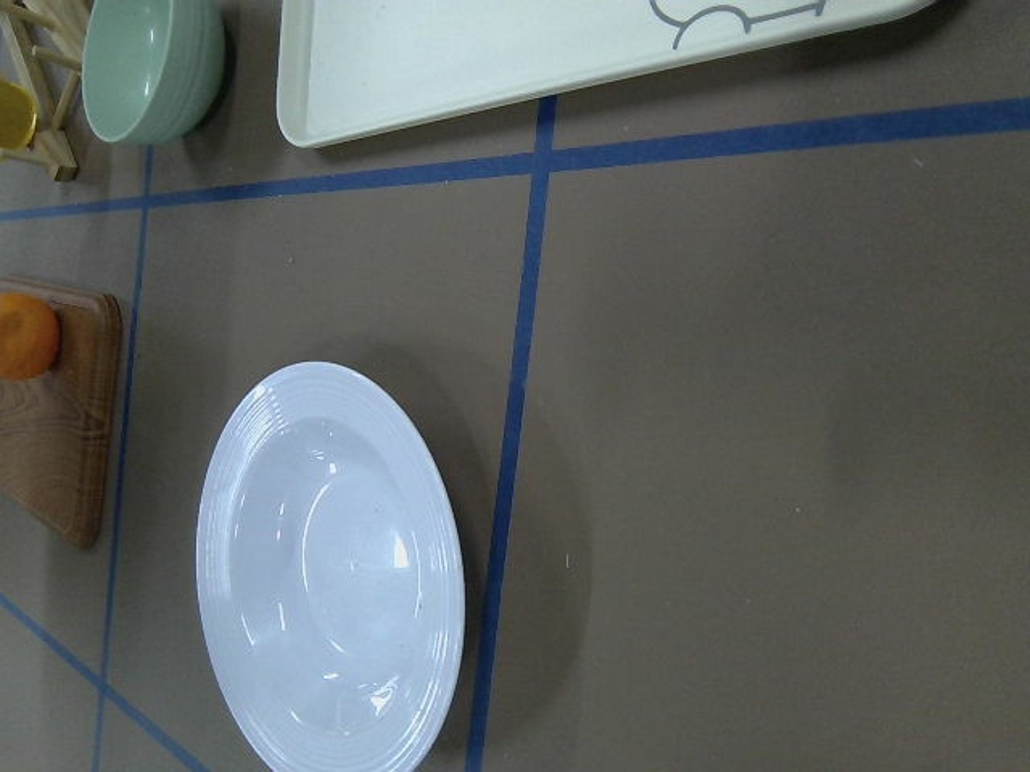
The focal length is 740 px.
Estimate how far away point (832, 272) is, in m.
0.260
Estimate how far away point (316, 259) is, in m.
0.448
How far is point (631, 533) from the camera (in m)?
0.306
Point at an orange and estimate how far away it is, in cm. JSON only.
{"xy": [29, 330], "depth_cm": 64.0}
